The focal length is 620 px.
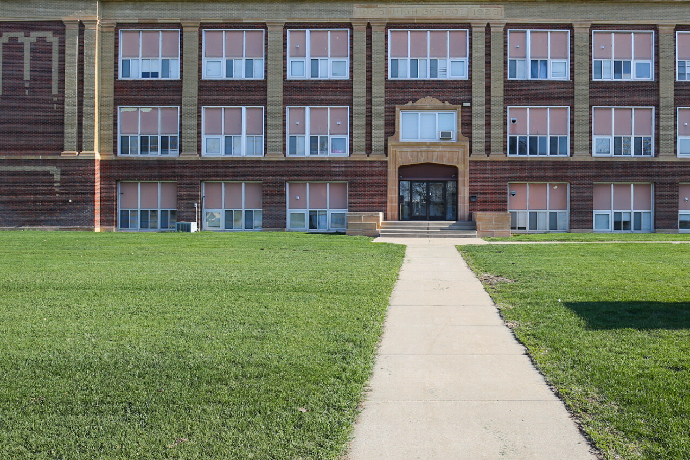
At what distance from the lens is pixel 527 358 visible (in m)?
6.49

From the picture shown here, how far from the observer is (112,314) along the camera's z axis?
8.87 meters

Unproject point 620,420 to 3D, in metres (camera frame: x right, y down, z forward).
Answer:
(2.10, 1.45, 4.51)

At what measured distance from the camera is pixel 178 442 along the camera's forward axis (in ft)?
14.3

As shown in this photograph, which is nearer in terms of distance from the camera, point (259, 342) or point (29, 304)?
point (259, 342)

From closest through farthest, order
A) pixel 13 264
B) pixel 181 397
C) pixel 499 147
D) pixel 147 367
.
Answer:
1. pixel 181 397
2. pixel 147 367
3. pixel 13 264
4. pixel 499 147

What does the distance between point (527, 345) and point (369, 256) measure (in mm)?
10102

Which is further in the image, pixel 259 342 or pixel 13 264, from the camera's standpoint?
pixel 13 264

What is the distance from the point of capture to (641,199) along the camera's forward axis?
3056 cm

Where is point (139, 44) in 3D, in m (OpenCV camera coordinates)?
(-10.50, -9.64, 33.38)

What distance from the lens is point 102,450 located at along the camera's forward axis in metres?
4.26

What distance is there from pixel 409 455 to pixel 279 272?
920 centimetres

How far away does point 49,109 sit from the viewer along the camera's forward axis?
33.5 metres

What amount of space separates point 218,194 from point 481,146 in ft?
45.8

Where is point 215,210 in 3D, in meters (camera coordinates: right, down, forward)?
(-6.63, -1.06, 33.32)

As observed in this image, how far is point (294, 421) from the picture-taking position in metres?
4.72

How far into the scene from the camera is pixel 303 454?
4.14m

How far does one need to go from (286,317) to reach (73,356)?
2680 mm

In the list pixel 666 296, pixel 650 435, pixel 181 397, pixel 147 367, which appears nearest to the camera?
pixel 650 435

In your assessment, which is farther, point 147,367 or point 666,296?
point 666,296

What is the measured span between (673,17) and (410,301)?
27699mm

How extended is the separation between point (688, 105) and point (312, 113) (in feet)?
63.8

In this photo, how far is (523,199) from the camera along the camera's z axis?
31147 mm
